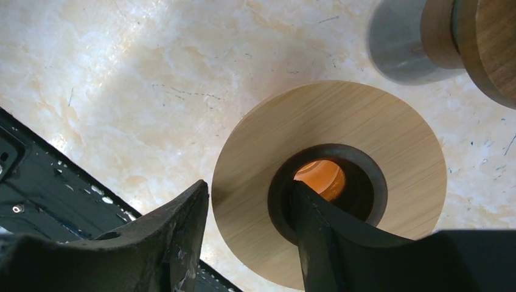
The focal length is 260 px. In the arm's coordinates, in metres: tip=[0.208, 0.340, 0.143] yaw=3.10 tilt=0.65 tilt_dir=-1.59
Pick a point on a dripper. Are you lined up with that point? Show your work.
Dripper: pixel (377, 140)
Going straight down, the gripper lands at: (251, 184)
Error right in the picture ≈ 0.061 m
Error up in the picture ≈ 0.030 m
Picture right, in the arm's axes = (cos(yaw), sin(yaw)) = (cos(3.10), sin(3.10)) = (-0.999, 0.042)
Picture up, in the arm's axes = (-sin(yaw), cos(yaw)) = (-0.042, -0.999)
Move = error right × picture right + error up × picture up = 0.061 × (-0.999, 0.042) + 0.030 × (-0.042, -0.999) = (-0.062, -0.027) m
New position = tip + move = (0.208, 0.340) + (-0.062, -0.027) = (0.146, 0.313) m
Length of the move = √((-0.062)² + (-0.027)²) = 0.068 m
Lined up (within 0.02 m)? 0.068 ≥ 0.02, so no
